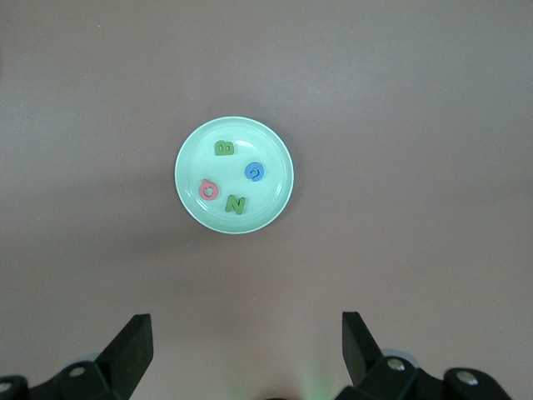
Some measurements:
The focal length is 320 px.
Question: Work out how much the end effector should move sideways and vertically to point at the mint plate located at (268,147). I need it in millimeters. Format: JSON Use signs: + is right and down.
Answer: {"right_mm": 15, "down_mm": -106}

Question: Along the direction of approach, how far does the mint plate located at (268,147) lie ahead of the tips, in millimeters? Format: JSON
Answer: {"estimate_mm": 399}

